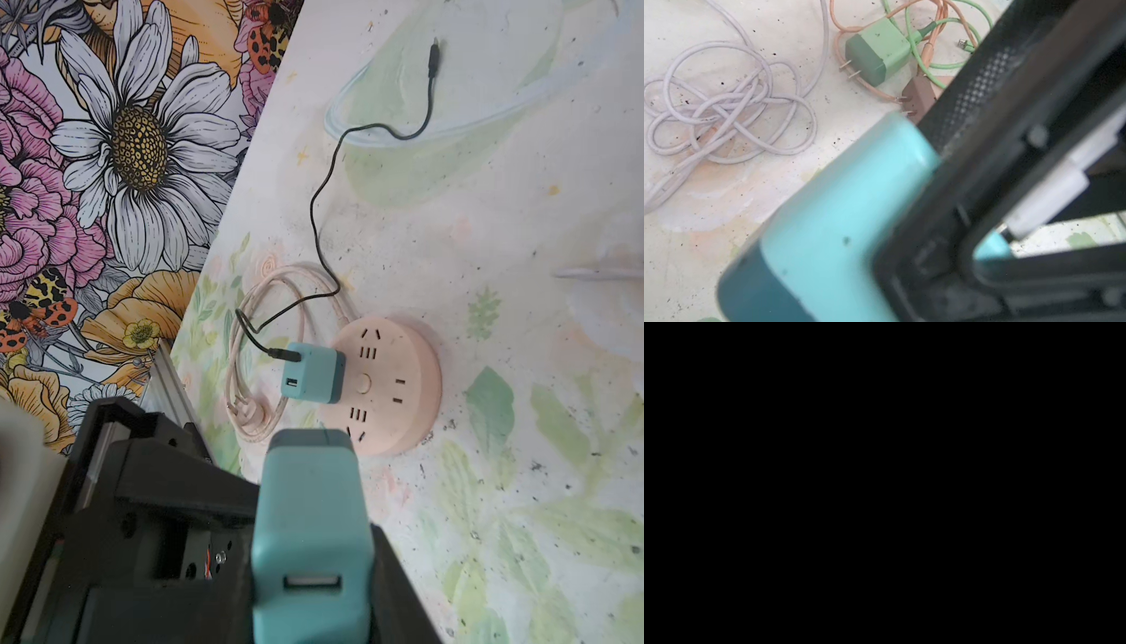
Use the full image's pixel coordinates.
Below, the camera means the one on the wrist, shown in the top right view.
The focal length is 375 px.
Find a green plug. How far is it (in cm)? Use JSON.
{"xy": [878, 51], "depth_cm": 31.5}
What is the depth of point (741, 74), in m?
0.306
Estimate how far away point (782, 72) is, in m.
0.317
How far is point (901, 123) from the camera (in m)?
0.062
